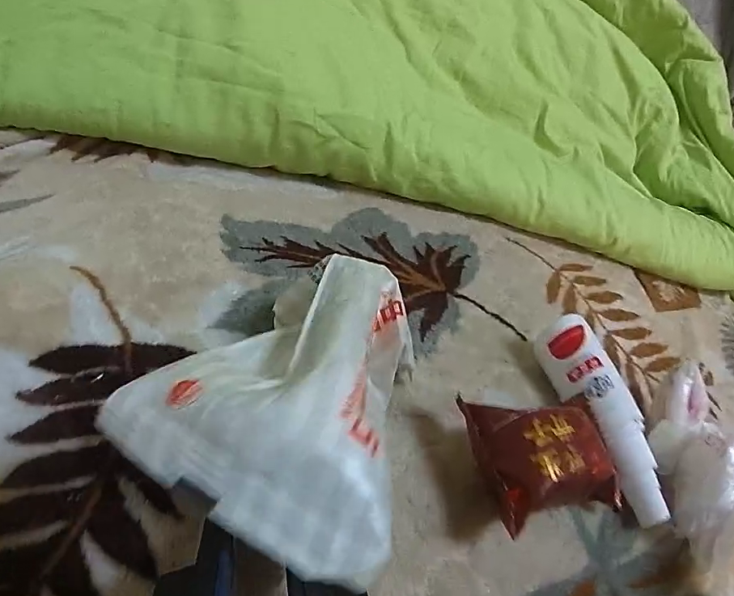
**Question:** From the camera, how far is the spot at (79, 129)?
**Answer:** approximately 26.1 centimeters

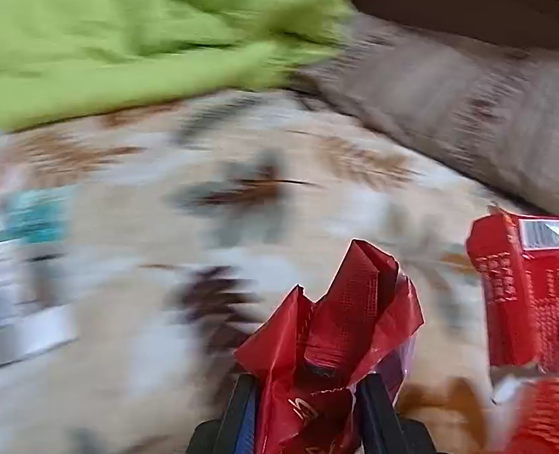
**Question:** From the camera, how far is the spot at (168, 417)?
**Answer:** approximately 20.0 centimeters

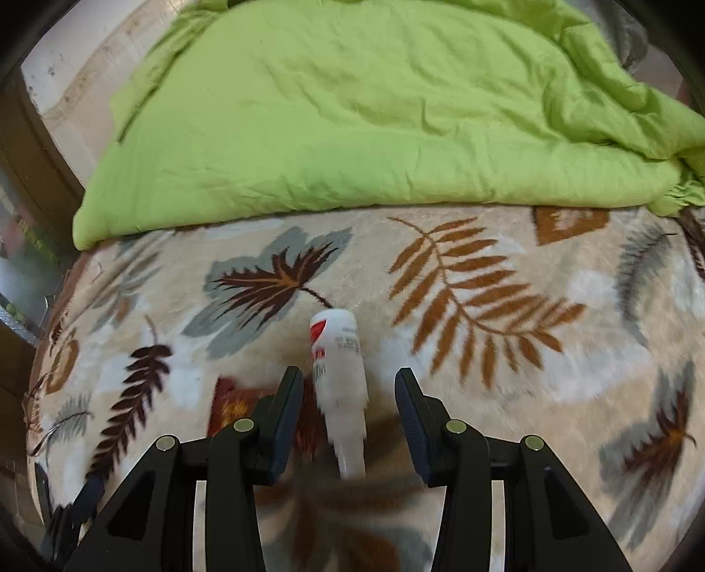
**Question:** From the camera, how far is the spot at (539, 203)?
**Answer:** approximately 20.8 centimeters

